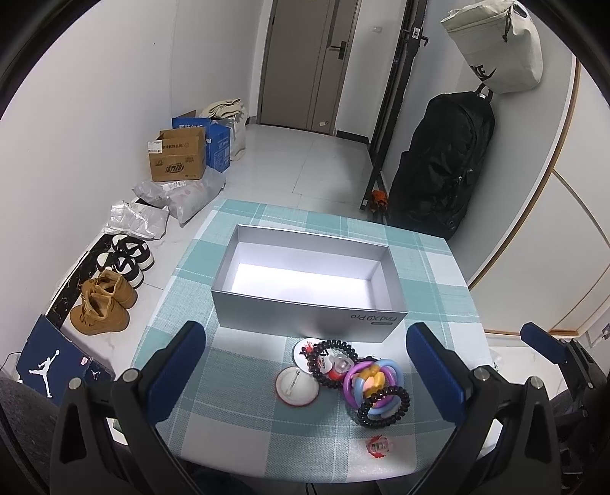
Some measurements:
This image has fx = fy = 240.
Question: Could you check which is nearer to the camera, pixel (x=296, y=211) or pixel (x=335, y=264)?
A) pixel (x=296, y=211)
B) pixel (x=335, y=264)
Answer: B)

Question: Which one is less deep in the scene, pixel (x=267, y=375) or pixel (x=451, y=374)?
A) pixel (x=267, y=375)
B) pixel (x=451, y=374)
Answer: B)

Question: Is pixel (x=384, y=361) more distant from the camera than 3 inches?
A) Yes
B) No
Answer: A)

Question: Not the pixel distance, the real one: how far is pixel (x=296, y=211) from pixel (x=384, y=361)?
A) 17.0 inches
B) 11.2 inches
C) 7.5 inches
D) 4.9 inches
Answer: B)

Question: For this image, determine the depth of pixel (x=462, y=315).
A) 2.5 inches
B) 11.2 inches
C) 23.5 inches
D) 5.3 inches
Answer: B)

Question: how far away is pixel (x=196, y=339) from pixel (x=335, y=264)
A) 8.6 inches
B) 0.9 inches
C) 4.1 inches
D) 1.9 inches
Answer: A)

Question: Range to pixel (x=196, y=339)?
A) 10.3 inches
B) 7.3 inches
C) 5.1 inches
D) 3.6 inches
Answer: D)

